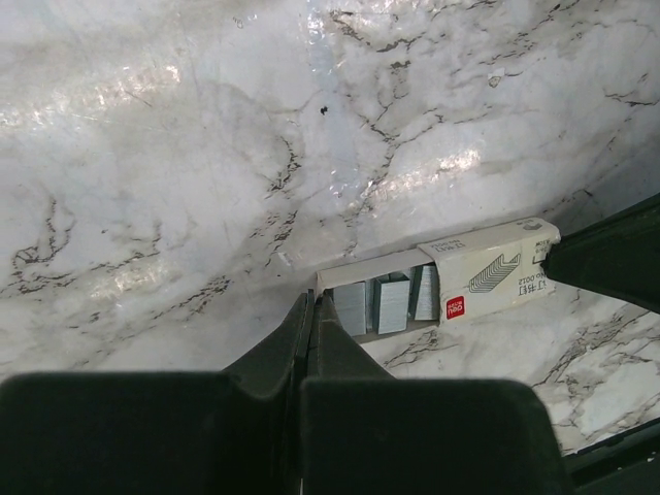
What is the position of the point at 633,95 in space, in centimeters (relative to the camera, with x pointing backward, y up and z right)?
(-16.1, 6.3, 12.1)

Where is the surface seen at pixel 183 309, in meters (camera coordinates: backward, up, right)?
(-0.151, -0.021, -0.056)

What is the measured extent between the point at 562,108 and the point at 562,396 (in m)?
0.15

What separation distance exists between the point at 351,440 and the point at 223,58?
0.13 m

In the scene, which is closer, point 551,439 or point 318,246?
point 551,439

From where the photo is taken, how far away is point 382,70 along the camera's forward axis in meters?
0.14

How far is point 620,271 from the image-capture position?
14.7cm

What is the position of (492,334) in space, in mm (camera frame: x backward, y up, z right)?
(-188, -38, 75)

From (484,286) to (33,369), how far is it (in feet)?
0.56

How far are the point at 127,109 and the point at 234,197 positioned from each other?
42 mm

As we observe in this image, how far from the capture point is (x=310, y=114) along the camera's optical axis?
5.38 inches

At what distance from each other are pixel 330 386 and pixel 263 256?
0.394ft

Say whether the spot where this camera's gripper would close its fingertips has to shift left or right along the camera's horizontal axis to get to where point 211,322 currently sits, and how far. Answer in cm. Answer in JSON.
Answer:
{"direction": "left", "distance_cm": 4.0}

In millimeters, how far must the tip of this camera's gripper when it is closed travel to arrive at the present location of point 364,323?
21

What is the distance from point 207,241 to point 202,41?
0.06 metres

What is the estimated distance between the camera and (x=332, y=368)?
0.08 meters

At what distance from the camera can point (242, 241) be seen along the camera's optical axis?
0.15m

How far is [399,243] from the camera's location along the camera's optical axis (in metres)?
0.16

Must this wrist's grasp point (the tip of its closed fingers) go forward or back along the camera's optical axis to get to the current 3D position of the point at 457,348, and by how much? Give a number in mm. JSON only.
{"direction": "forward", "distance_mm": 37}

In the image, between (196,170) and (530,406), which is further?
(196,170)

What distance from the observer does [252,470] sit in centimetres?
5.0

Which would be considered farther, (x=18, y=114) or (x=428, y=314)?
(x=428, y=314)

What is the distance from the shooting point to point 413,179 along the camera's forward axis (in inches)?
6.02

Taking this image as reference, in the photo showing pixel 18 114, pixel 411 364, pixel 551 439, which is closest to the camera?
pixel 551 439

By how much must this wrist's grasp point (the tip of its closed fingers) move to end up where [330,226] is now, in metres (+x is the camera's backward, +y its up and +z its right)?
(-0.003, 0.029, 0.006)

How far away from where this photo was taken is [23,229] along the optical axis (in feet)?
0.42

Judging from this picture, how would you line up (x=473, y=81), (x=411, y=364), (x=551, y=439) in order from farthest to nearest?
1. (x=411, y=364)
2. (x=473, y=81)
3. (x=551, y=439)
